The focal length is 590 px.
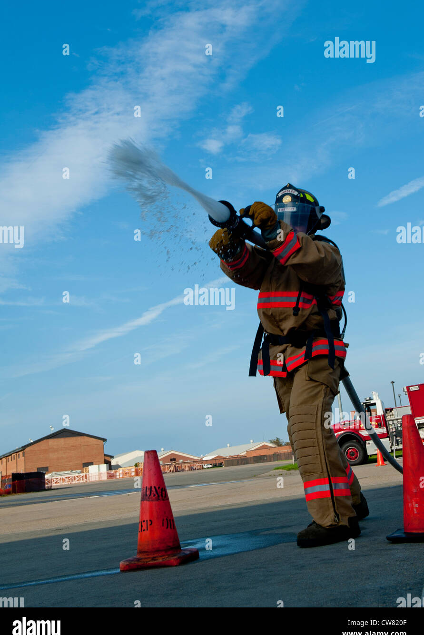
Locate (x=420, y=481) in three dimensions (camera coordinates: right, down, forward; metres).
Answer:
(1.31, 1.03, 3.72)

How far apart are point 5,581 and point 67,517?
7357mm

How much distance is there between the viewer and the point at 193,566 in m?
3.54

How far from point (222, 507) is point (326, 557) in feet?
19.0

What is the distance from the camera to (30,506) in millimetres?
18423

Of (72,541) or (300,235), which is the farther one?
(72,541)

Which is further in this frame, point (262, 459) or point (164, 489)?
point (262, 459)

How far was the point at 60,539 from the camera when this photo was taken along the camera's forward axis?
23.2 ft

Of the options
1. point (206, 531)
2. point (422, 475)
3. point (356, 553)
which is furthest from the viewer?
point (206, 531)

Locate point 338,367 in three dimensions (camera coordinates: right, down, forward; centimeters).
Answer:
(91, 37, 428)

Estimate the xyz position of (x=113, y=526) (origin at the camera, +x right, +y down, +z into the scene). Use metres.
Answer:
(-1.35, 2.84, 8.02)

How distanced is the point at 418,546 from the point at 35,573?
2.71m

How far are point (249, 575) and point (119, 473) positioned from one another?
63.7 m

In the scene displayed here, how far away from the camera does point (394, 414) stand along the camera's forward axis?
17279 mm

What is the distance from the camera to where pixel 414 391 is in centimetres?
1714

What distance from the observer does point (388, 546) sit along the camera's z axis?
3.25 metres

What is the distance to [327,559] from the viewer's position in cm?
305

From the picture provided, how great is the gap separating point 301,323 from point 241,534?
2096 mm

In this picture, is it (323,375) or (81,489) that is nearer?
(323,375)

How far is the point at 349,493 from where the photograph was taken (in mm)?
3924

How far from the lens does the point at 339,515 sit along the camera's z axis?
12.4ft

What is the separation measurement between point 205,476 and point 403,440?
2727cm

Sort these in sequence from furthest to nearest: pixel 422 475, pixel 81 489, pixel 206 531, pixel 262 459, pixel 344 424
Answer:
pixel 262 459 → pixel 81 489 → pixel 344 424 → pixel 206 531 → pixel 422 475
